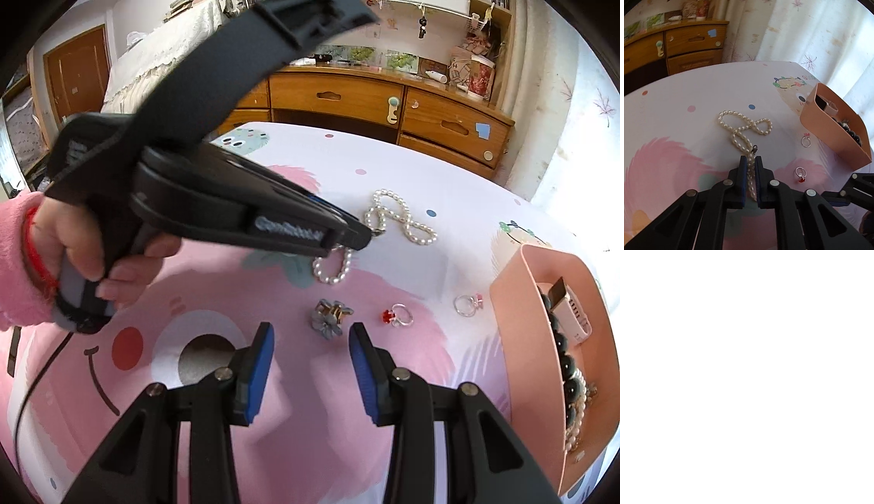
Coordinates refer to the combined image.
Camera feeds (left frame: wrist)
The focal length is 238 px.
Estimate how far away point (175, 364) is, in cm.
12.1
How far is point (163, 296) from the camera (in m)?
0.150
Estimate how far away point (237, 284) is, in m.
0.157
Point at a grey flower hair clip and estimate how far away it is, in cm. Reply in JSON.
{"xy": [329, 316], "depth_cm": 13.0}
